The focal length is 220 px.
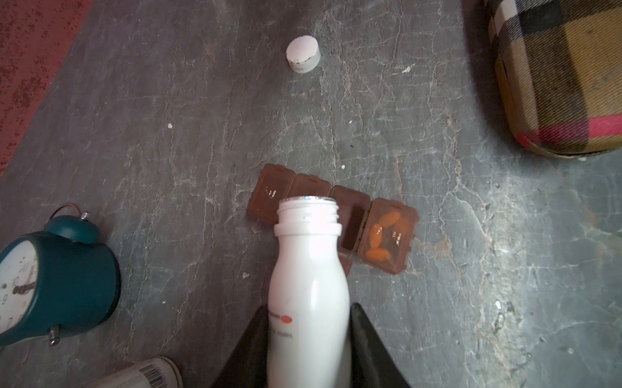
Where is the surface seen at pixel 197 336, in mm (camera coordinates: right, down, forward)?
(-88, 106, 173)

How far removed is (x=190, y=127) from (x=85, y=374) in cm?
22.9

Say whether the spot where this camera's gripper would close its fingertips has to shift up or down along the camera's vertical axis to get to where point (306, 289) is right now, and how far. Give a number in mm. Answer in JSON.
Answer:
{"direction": "up", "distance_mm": 18}

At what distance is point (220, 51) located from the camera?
255mm

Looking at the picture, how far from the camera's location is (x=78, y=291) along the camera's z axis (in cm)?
17.3

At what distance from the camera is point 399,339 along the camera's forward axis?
13.7 centimetres

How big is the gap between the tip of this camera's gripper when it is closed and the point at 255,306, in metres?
0.09

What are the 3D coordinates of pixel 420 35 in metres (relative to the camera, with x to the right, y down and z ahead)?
(0.097, -0.128, 0.190)

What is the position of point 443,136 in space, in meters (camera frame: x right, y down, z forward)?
(0.100, -0.039, 0.162)

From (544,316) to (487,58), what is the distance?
16.8 cm

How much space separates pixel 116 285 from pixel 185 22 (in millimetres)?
304

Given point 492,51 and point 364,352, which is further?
point 492,51

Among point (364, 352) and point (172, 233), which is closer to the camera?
point (364, 352)

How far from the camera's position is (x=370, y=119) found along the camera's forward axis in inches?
7.14

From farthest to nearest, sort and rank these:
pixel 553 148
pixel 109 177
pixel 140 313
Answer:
pixel 109 177 > pixel 140 313 > pixel 553 148

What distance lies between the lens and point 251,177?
0.649 feet

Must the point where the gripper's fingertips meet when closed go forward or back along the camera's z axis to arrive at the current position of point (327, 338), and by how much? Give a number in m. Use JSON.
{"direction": "back", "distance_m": 0.019}

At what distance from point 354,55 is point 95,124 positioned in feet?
1.09

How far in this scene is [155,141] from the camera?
0.802ft

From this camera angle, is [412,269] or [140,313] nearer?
[412,269]

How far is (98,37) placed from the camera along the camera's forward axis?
341 millimetres

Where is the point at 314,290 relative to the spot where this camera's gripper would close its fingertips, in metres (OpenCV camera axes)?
(0.003, -0.018, -0.016)

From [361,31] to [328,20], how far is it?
4.0cm

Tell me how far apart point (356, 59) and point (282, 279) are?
0.639 feet

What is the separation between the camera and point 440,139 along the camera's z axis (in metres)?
0.16

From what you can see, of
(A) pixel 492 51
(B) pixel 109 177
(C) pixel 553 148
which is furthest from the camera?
(B) pixel 109 177

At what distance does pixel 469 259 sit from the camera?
0.452 ft
